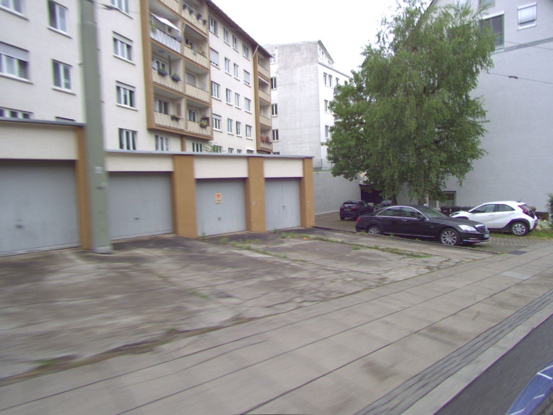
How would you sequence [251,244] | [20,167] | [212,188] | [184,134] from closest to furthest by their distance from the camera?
[20,167] → [251,244] → [212,188] → [184,134]

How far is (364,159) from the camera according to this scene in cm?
2341

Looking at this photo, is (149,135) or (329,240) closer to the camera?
(329,240)

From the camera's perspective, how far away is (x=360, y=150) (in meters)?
21.7

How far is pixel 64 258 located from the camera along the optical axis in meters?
7.07

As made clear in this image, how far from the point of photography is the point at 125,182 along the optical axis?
1111cm

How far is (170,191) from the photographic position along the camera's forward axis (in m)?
12.1

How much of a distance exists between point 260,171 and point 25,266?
9.15 metres

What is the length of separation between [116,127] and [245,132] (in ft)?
55.8

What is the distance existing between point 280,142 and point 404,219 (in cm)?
3674

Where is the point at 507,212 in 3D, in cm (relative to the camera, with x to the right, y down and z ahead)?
(1066, 22, 1592)

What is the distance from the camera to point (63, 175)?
8.45 meters

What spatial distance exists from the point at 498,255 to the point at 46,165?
38.9ft

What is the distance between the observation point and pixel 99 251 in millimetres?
7880

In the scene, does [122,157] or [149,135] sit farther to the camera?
[149,135]

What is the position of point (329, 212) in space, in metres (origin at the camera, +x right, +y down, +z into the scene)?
(5.49, 0.51, 35.45)

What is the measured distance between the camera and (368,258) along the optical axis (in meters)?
8.38

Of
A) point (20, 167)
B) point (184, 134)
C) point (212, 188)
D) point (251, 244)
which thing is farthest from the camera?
point (184, 134)

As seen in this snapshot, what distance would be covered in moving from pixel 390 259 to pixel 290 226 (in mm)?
8040

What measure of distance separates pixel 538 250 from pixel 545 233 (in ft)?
20.3

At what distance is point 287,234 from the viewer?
12.4 m

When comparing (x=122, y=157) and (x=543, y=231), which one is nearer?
(x=122, y=157)

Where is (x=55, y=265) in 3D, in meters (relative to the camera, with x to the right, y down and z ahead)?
(-4.17, 1.06, 6.45)
